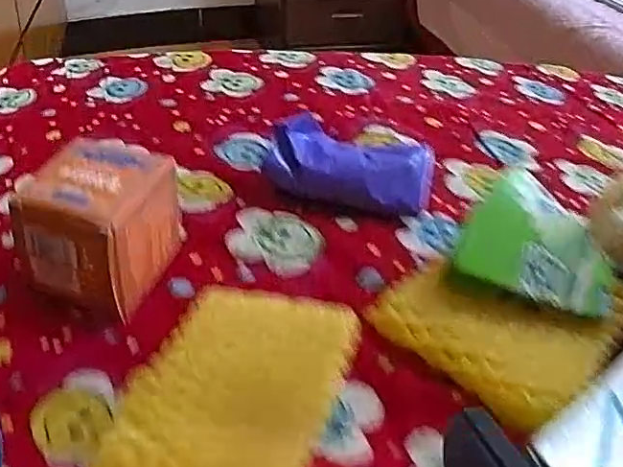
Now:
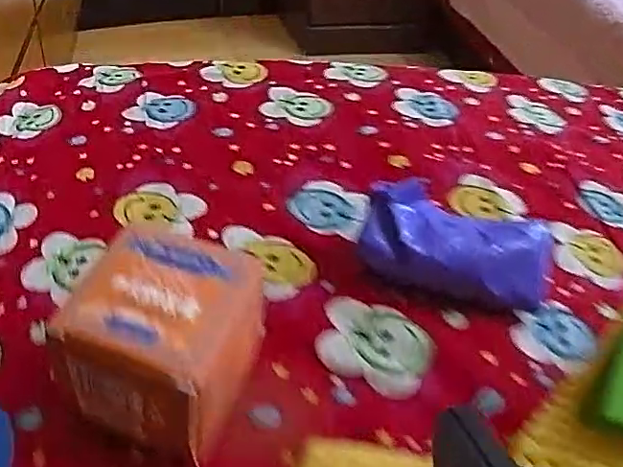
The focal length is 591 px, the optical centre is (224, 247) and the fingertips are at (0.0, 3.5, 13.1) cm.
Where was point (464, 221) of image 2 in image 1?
[354, 147]
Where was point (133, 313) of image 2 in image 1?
[72, 188]
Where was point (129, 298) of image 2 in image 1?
[70, 180]
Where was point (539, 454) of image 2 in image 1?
[402, 304]
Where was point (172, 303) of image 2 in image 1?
[101, 182]
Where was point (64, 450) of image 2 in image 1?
[21, 314]
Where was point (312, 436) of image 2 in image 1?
[211, 287]
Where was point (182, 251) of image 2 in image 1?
[113, 153]
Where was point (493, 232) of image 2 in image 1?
[377, 154]
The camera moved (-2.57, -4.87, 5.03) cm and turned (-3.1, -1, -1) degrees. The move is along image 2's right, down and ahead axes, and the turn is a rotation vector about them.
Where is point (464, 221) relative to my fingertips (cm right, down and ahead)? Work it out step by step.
Match in image 1: (354, 147)
Lens distortion: significant, but it mostly cancels in the depth
Corrected for the turn = (354, 147) rotated by (3.1, 1, 1) degrees = (368, 116)
Parallax in y = 116 - 221 = -105 px
Pixels from centre = 116 - 247 = -131 px
Depth = (focal length × move down - pixels from centre × move ahead) / parallax = (591 × (-4.87) - (-131) × 5.03) / (-105) = (-2878.17 - (-658.93)) / (-105) = -2219.24 / (-105) = 21.1 cm
Right of the camera ≈ 9.1 cm
Down from the camera ≈ -1.0 cm
From the fingertips = (right, down, depth) - fingertips = (9.1, -1.0, 21.1) - (0.0, 3.5, 13.1) = (9.1, -4.5, 8.0) cm
Between the fingers? no
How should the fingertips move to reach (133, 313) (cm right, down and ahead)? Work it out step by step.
Match in image 1: (72, 188)
Lens distortion: small
Corrected for the turn = (72, 188) rotated by (3.1, 1, 1) degrees = (83, 153)
Parallax in y = 153 - 313 = -160 px
Pixels from centre = 153 - 247 = -94 px
Depth = (focal length × move down - pixels from centre × move ahead) / parallax = (591 × (-4.87) - (-94) × 5.03) / (-160) = (-2878.17 - (-472.82)) / (-160) = -2405.35 / (-160) = 15.0 cm
Right of the camera = (x - centre x) × depth / focal length = (133 - 224) × 15.0 / 591 = -2.3 cm
Down from the camera = (y - centre y) × depth / focal length = (313 - 247) × 15.0 / 591 = 1.7 cm
From the fingertips = (right, down, depth) - fingertips = (-2.3, 1.7, 15.0) - (0.0, 3.5, 13.1) = (-2.3, -1.8, 1.9) cm
Between the fingers? no
